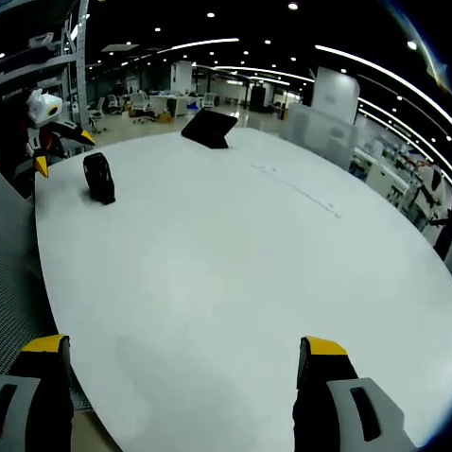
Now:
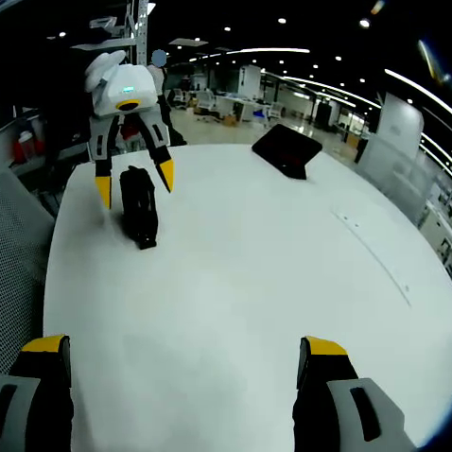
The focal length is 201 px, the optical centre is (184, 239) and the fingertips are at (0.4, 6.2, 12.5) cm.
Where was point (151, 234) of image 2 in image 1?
[111, 194]
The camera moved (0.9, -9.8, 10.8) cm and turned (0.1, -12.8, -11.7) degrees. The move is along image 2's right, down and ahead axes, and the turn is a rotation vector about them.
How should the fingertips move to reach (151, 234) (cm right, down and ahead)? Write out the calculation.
In image 1: (111, 194)
Lens distortion: too large to triangulate
Estimated depth ≈ 27.4 cm
Right of the camera = (x - centre x) · depth / focal length = (151 - 184) · 27.4 / 201 = -4.5 cm
Down from the camera = (y - centre y) · depth / focal length = (234 - 239) · 27.4 / 201 = -0.7 cm
From the fingertips = (right, down, depth) - fingertips = (-4.5, -0.7, 27.4) - (0.4, 6.2, 12.5) = (-4.9, -6.9, 14.9) cm
Would closing now pinch that exact spot? no
